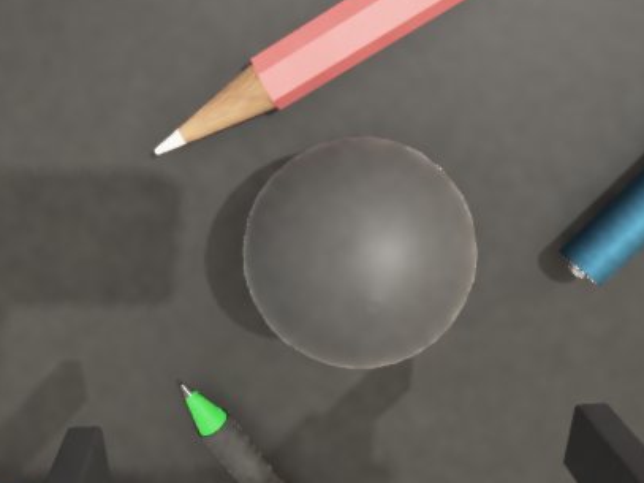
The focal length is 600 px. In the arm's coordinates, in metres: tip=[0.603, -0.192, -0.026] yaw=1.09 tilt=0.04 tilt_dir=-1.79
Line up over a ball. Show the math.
Ball: at (359, 252)
Spot straight below the gripper: (317, 299)
Gap right in the picture ≈ 0.004 m
Gap up in the picture ≈ 0.028 m
Picture right, in the arm's axes = (cos(yaw), sin(yaw)) = (cos(1.09), sin(1.09)) = (0.462, 0.887)
Picture up, in the arm's axes = (-sin(yaw), cos(yaw)) = (-0.887, 0.462)
Move = gap right · picture right + gap up · picture up = 0.004 · (0.462, 0.887) + 0.028 · (-0.887, 0.462) = (-0.023, 0.016) m
New position = tip + move = (0.603, -0.192) + (-0.023, 0.016) = (0.580, -0.176) m
Distance to move = √((-0.023)² + 0.016²) = 0.028 m
Lined up before the move (within 0.02 m)? 0.028 ≥ 0.02, so no
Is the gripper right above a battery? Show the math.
Battery: at (624, 224)
Spot straight below the gripper: (317, 299)
Gap right in the picture ≈ 0.057 m
Gap up in the picture ≈ 0.020 m
Picture right, in the arm's axes = (cos(yaw), sin(yaw)) = (cos(1.09), sin(1.09)) = (0.462, 0.887)
Picture up, in the arm's axes = (-sin(yaw), cos(yaw)) = (-0.887, 0.462)
Move = gap right · picture right + gap up · picture up = 0.057 · (0.462, 0.887) + 0.020 · (-0.887, 0.462) = (0.009, 0.060) m
New position = tip + move = (0.603, -0.192) + (0.009, 0.060) = (0.612, -0.132) m
Distance to move = √(0.009² + 0.060²) = 0.061 m
Lined up (within 0.02 m)? 0.061 ≥ 0.02, so no
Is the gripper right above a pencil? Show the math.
Pencil: at (339, 41)
Spot straight below the gripper: (317, 299)
Gap right in the picture ≈ 0.003 m
Gap up in the picture ≈ 0.053 m
Picture right, in the arm's axes = (cos(yaw), sin(yaw)) = (cos(1.09), sin(1.09)) = (0.462, 0.887)
Picture up, in the arm's axes = (-sin(yaw), cos(yaw)) = (-0.887, 0.462)
Move = gap right · picture right + gap up · picture up = 0.003 · (0.462, 0.887) + 0.053 · (-0.887, 0.462) = (-0.046, 0.027) m
New position = tip + move = (0.603, -0.192) + (-0.046, 0.027) = (0.557, -0.165) m
Distance to move = √((-0.046)² + 0.027²) = 0.053 m
Lined up (within 0.02 m)? 0.053 ≥ 0.02, so no
